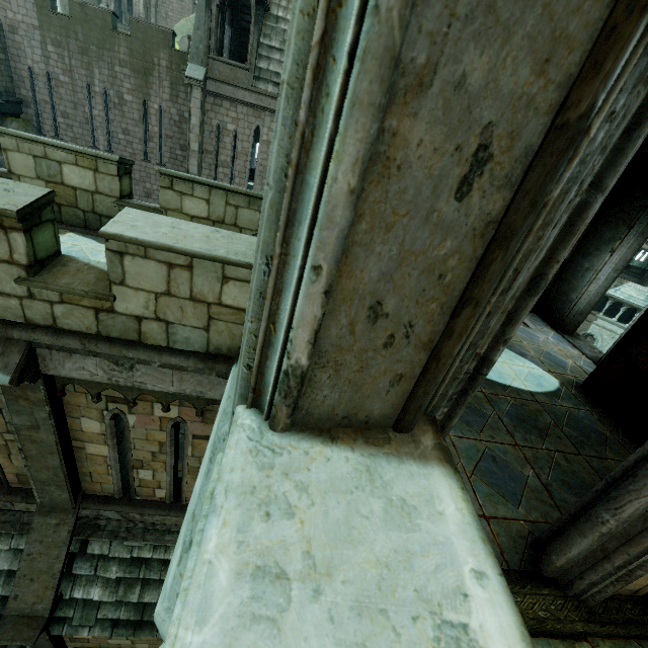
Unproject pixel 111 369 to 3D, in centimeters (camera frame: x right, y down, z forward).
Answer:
(-293, 62, 447)

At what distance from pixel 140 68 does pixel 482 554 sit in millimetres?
27082

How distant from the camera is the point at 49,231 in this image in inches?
153

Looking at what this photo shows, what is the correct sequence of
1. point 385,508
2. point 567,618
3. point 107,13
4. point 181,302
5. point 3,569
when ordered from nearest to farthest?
point 385,508 → point 567,618 → point 181,302 → point 3,569 → point 107,13

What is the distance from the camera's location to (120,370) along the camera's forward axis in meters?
4.49

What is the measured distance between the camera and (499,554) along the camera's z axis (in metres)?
2.79

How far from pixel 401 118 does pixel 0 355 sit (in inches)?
211

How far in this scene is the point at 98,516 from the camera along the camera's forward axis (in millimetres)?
6680

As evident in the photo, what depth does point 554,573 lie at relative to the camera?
262 centimetres

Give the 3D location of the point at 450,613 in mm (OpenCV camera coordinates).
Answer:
(237, 542, 608)

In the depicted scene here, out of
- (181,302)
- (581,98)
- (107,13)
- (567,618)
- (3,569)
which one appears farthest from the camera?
(107,13)

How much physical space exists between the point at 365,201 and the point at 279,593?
0.77 m

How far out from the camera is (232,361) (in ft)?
14.4

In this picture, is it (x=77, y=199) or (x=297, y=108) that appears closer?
(x=297, y=108)

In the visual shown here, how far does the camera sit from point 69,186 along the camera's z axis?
250 inches

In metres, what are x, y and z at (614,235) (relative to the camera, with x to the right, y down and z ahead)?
(6.12, -1.87, 6.84)

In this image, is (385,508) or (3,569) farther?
(3,569)

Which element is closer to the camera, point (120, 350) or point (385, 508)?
point (385, 508)

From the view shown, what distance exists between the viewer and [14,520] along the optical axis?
645 centimetres

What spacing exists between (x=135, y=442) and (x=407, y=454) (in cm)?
613

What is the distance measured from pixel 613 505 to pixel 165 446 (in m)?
5.97

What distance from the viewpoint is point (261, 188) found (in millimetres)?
20078

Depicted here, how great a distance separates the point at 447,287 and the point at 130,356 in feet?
14.7
